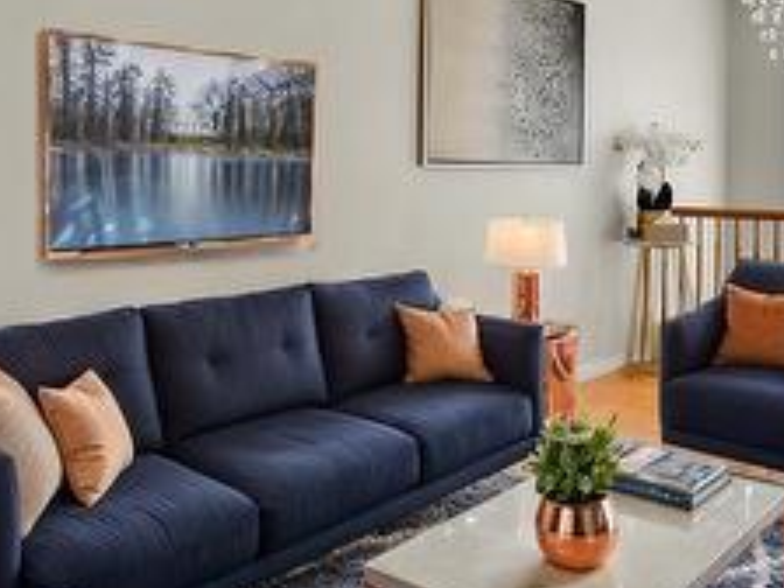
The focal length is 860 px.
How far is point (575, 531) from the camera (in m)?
1.893
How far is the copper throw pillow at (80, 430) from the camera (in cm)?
222.3
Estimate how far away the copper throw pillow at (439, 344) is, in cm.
334.2
